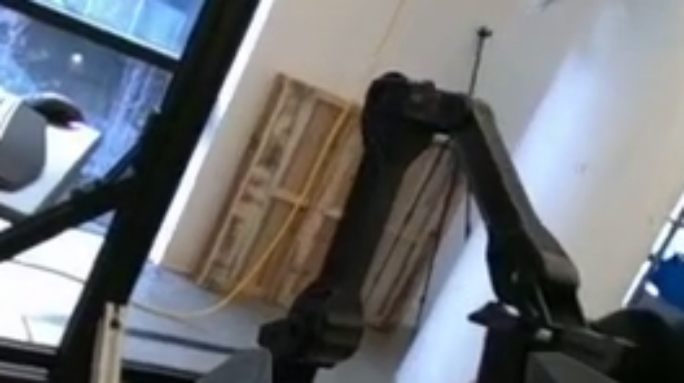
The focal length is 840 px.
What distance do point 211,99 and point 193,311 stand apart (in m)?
2.905

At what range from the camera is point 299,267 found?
396.0cm

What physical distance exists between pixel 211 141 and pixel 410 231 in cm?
99.8

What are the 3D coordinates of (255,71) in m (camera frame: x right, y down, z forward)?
(-0.376, -0.513, 3.631)

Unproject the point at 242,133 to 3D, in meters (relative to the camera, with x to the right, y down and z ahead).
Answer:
(-0.446, -0.255, 3.740)

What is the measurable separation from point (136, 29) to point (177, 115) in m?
2.993

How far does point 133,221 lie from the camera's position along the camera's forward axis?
29.67 inches

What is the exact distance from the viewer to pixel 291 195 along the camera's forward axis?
151.90 inches

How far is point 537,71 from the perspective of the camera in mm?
3718

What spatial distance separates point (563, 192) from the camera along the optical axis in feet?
11.701

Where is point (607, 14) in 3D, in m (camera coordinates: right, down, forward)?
(1.092, -0.728, 3.534)

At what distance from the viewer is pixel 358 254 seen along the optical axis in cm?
88.1

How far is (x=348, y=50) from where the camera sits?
11.733 ft

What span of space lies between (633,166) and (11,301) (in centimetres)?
302.9

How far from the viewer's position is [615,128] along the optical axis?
3.516 metres

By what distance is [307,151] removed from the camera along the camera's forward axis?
381.3cm

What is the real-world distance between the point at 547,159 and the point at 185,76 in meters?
3.042

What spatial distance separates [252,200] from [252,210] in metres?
0.049
